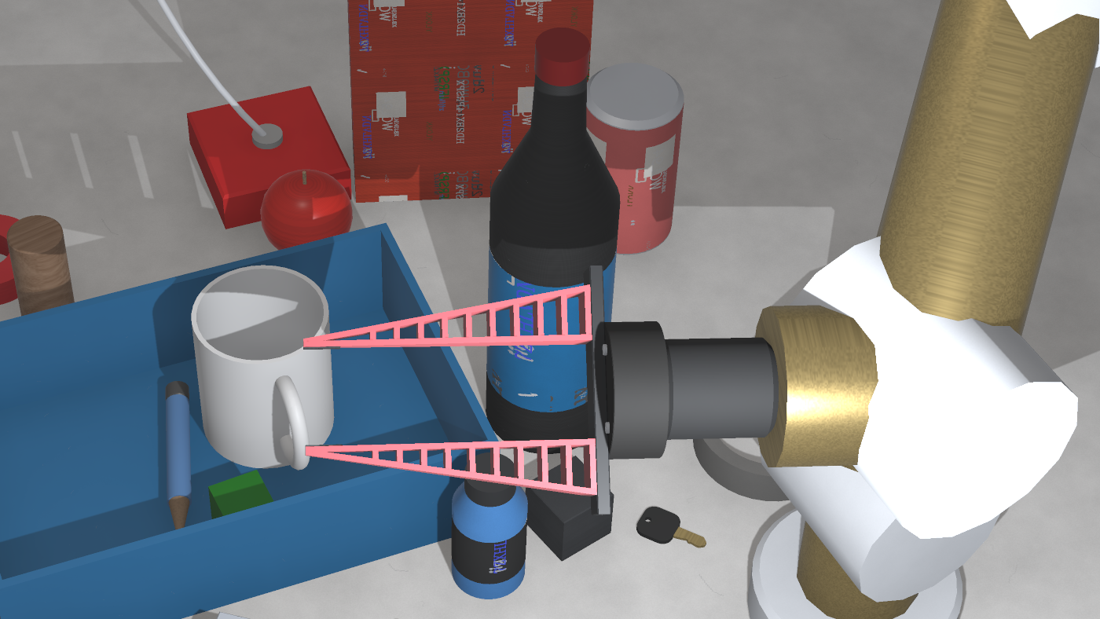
I'd like the distance from the camera to the block at <566, 515>. Measure in m.
Answer: 1.38m.
Need depth of the key at <665, 528> from the camera. Measure in m.
Answer: 1.42m.
How much farther into the scene does the cylinder at <39, 264> lie than the spot at pixel <885, 342>, in m?
Answer: 0.46m.
Camera distance of the spot at pixel <951, 338>, in m?
Answer: 0.99m.
How much distance separates the camera from the spot at pixel <488, 558>, in m?
Answer: 1.35m.
Is the spot at pixel <1030, 318> farther from the camera than the bottle at <548, 249>?
Answer: Yes.
Tell me how far into the scene the spot at pixel <313, 209> sits, measured from the camera. Measure in m.
Answer: 1.53m.
Between the block at <566, 515> and the cylinder at <39, 264>, how far is it, in m?
Answer: 0.37m.
